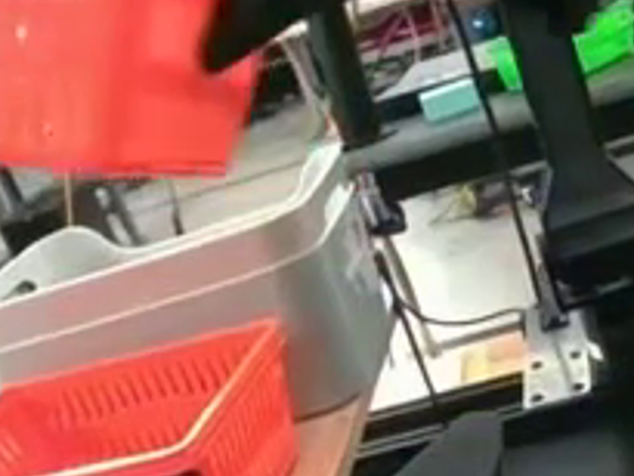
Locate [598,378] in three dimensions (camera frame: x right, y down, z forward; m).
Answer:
(0.199, 0.100, 0.686)

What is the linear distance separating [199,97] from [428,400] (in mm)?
488

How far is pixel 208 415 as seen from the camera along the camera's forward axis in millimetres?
387

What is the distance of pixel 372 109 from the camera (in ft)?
3.711

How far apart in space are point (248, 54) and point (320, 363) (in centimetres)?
23.1

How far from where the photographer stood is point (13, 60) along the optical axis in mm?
280

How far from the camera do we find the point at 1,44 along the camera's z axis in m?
0.280

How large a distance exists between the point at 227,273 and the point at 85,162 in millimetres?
201

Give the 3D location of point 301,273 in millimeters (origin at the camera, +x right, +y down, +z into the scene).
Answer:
(-5, 17, 485)

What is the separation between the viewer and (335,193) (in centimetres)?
53.8

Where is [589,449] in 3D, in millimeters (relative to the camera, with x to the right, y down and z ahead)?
(181, 141, 644)

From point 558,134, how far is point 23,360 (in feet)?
1.116

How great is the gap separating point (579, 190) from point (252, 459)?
12.42 inches

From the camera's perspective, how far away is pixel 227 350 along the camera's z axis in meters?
0.482

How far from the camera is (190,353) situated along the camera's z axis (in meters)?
0.487

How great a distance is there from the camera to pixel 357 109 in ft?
3.686

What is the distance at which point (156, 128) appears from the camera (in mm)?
291
